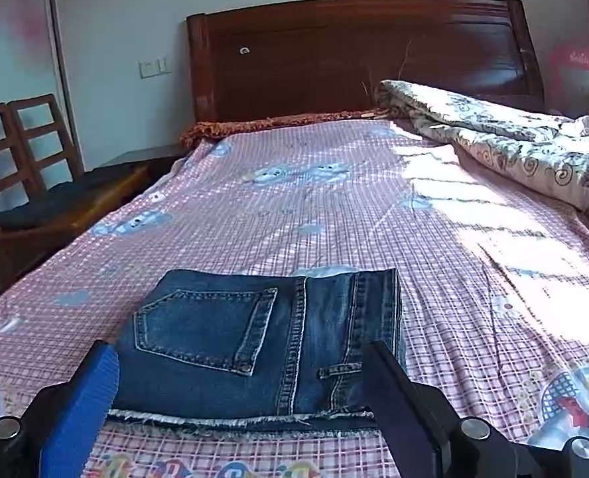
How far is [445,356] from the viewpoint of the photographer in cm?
35.9

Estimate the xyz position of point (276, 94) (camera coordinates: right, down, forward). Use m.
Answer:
(-0.074, -0.676, 1.833)

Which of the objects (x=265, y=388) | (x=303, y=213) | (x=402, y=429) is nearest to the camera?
(x=402, y=429)

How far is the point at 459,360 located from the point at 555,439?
125 mm

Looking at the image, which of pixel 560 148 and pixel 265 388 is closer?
pixel 265 388

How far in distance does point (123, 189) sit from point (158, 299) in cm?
111.7

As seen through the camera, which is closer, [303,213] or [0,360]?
[0,360]

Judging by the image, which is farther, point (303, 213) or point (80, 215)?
point (80, 215)

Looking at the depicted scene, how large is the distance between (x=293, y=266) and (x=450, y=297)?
219 mm

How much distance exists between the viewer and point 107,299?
51.4 cm

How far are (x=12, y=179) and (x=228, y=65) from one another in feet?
3.675

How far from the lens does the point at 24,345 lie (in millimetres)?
409

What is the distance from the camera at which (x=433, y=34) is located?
5.731 ft

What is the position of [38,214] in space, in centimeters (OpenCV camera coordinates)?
(-77.6, -7.9, 107.0)

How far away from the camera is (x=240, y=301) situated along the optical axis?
411 millimetres

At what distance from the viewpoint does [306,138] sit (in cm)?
133.6

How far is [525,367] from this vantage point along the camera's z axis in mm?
327

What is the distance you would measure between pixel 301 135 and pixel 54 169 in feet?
3.600

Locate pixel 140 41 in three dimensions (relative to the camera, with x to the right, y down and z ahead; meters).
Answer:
(-0.768, -1.036, 1.837)

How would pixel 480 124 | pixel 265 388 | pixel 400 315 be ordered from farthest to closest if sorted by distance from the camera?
pixel 480 124 → pixel 400 315 → pixel 265 388

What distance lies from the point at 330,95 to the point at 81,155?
1408 millimetres

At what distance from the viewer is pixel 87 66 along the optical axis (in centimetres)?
188.0

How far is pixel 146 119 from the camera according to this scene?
6.531 feet
